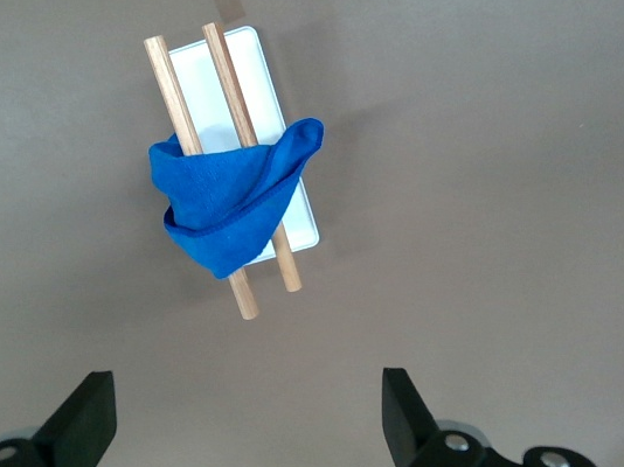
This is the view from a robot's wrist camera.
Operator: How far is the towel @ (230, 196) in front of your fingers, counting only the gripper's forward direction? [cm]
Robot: 20.1
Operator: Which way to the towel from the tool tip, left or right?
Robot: left
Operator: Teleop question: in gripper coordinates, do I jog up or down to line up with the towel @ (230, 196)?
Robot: up
